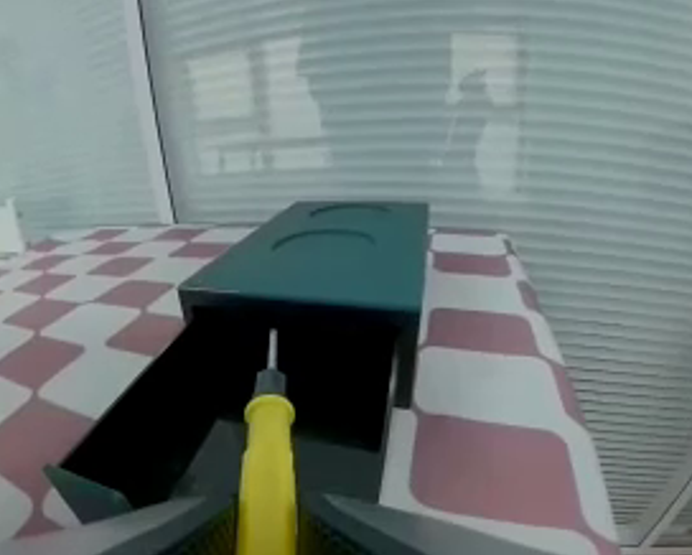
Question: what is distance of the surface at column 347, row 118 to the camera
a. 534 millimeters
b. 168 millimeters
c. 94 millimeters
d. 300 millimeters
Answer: a

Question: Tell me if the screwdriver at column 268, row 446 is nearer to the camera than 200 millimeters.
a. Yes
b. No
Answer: a

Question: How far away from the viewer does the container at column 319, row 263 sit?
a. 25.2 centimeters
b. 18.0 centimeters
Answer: a

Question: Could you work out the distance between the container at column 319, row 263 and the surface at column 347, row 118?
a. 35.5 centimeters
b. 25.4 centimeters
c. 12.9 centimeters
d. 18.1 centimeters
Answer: a

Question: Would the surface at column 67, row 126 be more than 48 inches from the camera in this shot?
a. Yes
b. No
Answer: b

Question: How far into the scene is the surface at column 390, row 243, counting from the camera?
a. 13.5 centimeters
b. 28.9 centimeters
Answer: b

